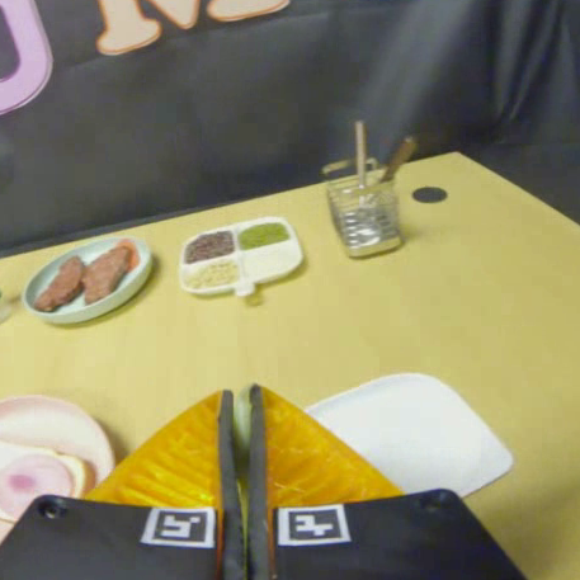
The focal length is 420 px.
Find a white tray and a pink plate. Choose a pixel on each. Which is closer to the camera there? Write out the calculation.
White tray: pixel (268, 260), depth ~ 53.2 cm
Pink plate: pixel (31, 419), depth ~ 32.4 cm
Comparison: 32.4 < 53.2
Closer: pink plate
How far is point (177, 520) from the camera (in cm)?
6.3
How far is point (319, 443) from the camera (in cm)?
10.4
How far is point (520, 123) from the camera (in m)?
0.757
